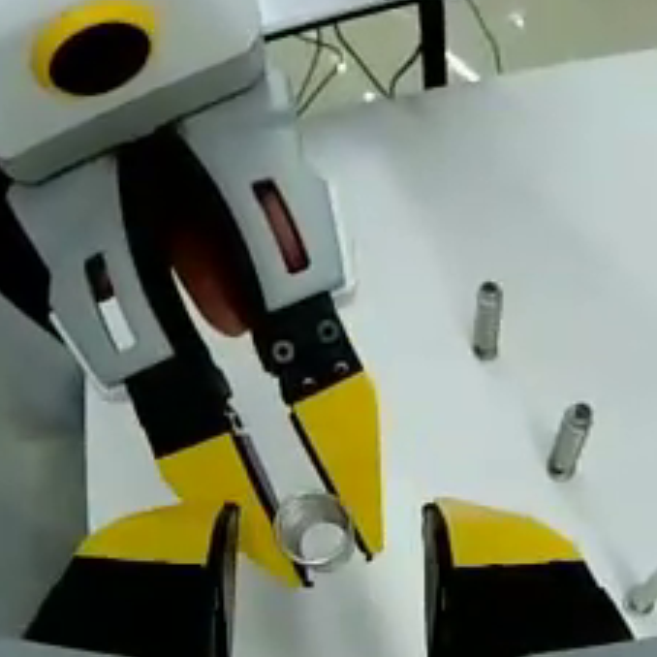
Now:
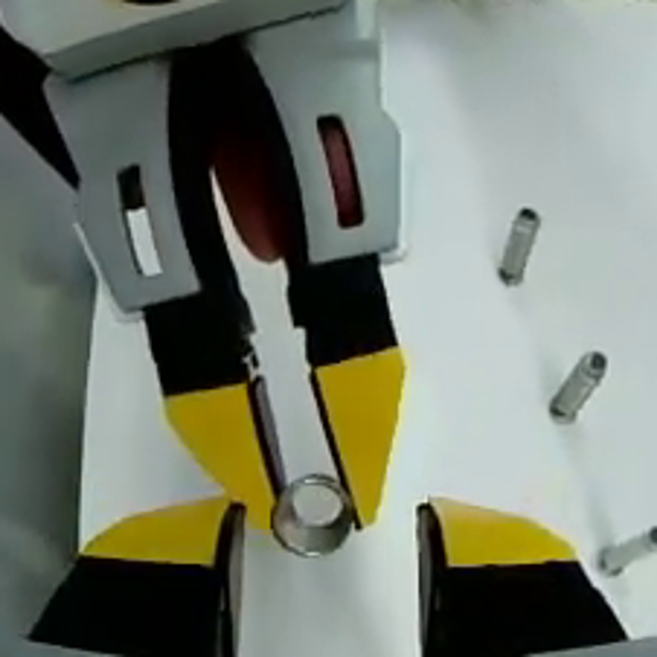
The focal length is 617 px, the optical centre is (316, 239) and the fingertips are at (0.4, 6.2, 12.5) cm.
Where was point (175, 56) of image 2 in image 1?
[120, 151]
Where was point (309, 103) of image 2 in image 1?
[243, 172]
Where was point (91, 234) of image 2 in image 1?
[68, 324]
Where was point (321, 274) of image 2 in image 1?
[280, 320]
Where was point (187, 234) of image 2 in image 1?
[154, 307]
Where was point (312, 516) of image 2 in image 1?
[315, 551]
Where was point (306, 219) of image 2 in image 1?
[258, 274]
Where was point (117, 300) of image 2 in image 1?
[100, 378]
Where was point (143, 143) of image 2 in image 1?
[103, 231]
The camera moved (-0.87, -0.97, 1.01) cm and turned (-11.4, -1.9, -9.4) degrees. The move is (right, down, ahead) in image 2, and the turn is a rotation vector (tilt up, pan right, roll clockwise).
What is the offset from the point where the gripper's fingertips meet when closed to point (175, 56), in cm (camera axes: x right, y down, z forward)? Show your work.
In image 1: (120, 151)
Lens distortion: too large to triangulate
Depth: about 14.0 cm
Right of the camera: about -3.4 cm
Down from the camera: about -4.4 cm
Offset = (right, down, depth) - fingertips = (-3.4, -4.4, 14.0) - (0.4, 6.2, 12.5) = (-3.8, -10.6, 1.5) cm
Between the fingers? no
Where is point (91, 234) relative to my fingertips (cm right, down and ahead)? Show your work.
In image 1: (68, 324)
Lens distortion: too large to triangulate
Depth: about 13.9 cm
Right of the camera: about -5.3 cm
Down from the camera: about -0.1 cm
Offset = (right, down, depth) - fingertips = (-5.3, -0.1, 13.9) - (0.4, 6.2, 12.5) = (-5.7, -6.3, 1.4) cm
Between the fingers? no
